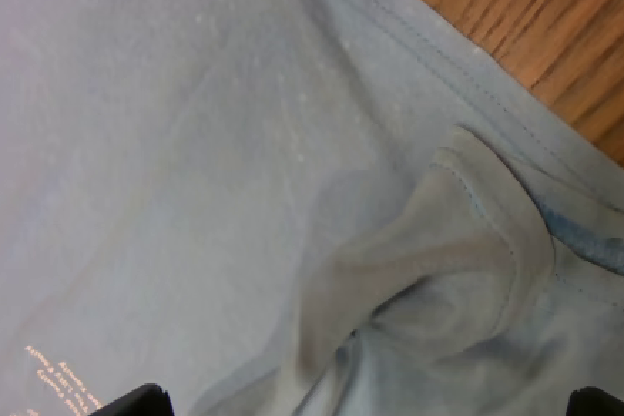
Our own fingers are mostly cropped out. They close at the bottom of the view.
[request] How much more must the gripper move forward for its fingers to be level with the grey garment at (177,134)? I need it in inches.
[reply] approx. 4.9 in
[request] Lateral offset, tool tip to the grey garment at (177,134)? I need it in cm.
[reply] 8.2 cm to the left
